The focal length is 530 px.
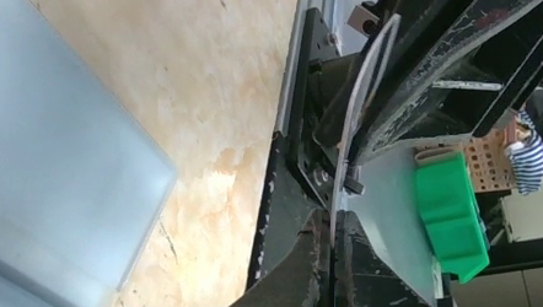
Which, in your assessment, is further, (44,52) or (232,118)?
(232,118)

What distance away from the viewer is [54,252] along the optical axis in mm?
167

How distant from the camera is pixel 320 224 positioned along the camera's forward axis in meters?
0.13

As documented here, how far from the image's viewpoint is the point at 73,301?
6.73 inches

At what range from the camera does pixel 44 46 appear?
176 millimetres

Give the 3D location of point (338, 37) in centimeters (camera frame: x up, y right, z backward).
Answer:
(12.7, 7.4, -57.5)

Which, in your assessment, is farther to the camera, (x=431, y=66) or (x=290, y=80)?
(x=290, y=80)

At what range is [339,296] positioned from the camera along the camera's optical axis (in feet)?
0.28

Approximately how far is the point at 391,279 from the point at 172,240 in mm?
165

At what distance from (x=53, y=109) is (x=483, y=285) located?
491.5 centimetres

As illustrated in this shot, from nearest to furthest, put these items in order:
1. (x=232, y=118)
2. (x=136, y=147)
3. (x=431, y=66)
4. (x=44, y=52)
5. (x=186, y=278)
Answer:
1. (x=431, y=66)
2. (x=44, y=52)
3. (x=136, y=147)
4. (x=186, y=278)
5. (x=232, y=118)

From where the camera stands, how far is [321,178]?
1.305 feet

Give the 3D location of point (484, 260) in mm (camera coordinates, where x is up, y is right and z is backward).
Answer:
(-172, 342, -815)

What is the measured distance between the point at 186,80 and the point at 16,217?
0.452ft

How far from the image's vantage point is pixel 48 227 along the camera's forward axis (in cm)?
16.7

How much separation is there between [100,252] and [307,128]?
9.54 inches

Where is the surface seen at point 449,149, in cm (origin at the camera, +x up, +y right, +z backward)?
(0.7, 29.6, -85.6)

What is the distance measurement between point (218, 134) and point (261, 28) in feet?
0.40

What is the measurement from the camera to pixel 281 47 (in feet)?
1.39

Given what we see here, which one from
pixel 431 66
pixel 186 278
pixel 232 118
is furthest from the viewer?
pixel 232 118

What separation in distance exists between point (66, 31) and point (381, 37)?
4.88 inches

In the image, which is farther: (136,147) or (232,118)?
(232,118)

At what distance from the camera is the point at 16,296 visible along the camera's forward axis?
154mm
